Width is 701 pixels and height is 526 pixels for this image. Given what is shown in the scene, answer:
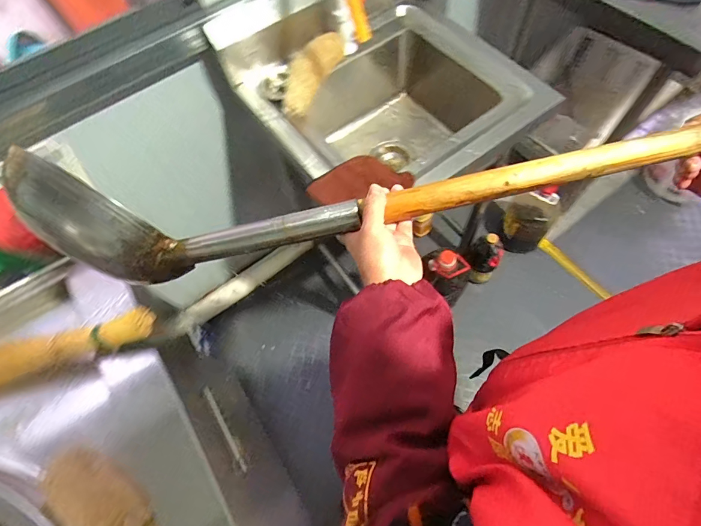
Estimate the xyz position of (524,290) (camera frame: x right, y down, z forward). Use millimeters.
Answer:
(631, 100, 1399)

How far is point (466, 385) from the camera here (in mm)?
1270

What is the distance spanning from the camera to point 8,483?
561 millimetres

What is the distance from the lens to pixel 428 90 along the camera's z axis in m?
1.072

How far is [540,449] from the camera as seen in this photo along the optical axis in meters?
0.195

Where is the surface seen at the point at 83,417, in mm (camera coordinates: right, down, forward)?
(-388, 224, 596)

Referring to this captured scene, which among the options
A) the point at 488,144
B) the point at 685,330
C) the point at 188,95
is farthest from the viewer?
the point at 188,95

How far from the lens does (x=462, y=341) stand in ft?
4.393

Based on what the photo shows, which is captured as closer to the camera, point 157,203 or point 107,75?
point 107,75

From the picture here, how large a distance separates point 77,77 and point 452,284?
1038 millimetres

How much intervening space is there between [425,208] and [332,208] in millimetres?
100

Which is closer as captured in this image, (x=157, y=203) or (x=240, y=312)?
(x=157, y=203)

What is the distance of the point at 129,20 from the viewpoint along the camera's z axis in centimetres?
74.7

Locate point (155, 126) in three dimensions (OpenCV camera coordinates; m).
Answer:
(-0.445, -0.314, 0.907)

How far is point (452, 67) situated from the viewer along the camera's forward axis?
921mm

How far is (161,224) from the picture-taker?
101.0cm

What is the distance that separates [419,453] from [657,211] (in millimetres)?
1558

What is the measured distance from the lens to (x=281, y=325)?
4.583 ft

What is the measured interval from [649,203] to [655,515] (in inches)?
63.61

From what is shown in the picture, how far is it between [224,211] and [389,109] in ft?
1.774

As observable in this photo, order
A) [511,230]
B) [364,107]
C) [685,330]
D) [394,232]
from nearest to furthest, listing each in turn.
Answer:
[685,330]
[394,232]
[364,107]
[511,230]

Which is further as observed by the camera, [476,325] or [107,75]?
[476,325]

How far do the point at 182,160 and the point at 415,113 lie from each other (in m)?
0.607
